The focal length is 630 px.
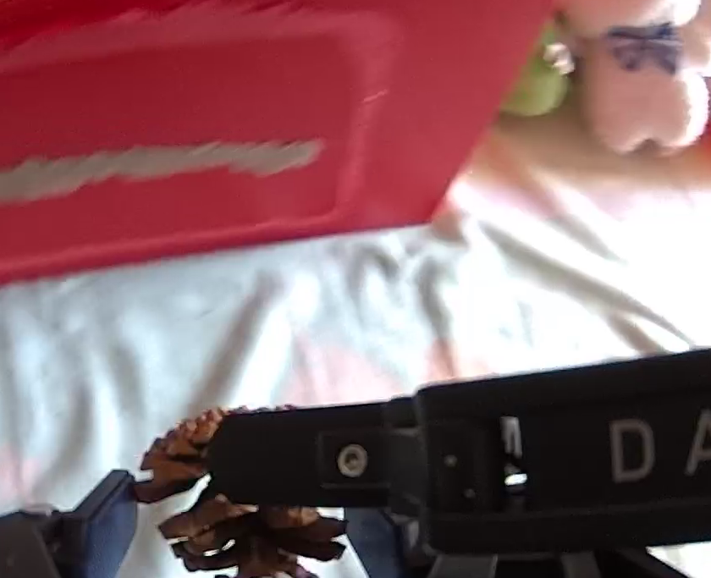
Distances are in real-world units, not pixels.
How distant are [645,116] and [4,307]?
1.012 feet

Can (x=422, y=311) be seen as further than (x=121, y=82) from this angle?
Yes

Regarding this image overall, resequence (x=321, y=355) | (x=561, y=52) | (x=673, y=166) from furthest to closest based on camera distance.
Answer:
1. (x=673, y=166)
2. (x=561, y=52)
3. (x=321, y=355)

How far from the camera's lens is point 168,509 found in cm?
18.7

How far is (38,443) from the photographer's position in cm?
18.5

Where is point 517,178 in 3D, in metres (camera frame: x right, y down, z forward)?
(0.080, -0.054, 0.298)

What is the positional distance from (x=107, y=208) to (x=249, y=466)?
0.12 m

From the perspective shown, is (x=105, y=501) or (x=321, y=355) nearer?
(x=105, y=501)

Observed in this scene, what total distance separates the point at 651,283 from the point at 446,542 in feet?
0.88

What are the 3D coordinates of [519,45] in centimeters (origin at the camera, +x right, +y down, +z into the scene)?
(5.3, -7.6, 18.3)

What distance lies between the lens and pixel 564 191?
0.996 ft

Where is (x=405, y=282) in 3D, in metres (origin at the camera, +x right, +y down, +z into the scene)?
(0.020, -0.003, 0.252)

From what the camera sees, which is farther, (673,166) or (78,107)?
(673,166)

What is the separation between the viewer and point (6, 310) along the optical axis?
20.3 centimetres

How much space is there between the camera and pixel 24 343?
0.20 m

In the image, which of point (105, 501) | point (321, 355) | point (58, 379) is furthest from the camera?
point (321, 355)

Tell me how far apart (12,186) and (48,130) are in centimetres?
2.6

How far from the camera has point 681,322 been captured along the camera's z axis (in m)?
0.29

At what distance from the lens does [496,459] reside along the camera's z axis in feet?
0.21

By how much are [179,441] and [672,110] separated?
285 mm

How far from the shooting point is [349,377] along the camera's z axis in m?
0.23

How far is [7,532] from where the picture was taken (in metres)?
0.08

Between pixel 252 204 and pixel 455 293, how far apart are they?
0.301ft
